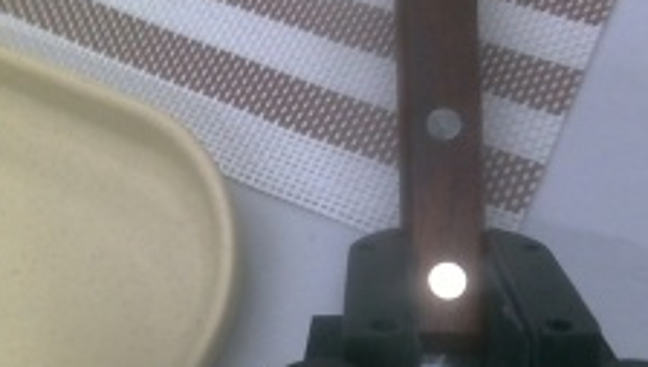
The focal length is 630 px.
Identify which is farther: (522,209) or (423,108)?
(522,209)

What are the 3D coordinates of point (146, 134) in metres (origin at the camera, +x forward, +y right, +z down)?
(0.121, -0.032, -0.009)

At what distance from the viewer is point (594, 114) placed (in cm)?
11.6

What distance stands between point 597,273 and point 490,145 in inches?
1.20

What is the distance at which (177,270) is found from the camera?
115 millimetres

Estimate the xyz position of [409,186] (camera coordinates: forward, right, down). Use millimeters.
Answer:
(86, 12, 0)

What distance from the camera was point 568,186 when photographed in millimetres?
111

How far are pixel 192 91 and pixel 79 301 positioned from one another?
48 mm

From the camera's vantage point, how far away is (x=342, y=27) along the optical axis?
0.441 feet

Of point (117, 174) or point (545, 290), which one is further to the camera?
point (117, 174)

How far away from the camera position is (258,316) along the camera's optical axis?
113 millimetres

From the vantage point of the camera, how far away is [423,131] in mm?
87

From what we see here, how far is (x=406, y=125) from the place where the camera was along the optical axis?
0.089m

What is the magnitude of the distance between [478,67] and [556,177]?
34 millimetres

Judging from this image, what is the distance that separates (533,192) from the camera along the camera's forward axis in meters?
0.112

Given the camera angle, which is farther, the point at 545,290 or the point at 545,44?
the point at 545,44

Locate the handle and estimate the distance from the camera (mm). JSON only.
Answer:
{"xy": [438, 73], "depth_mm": 90}
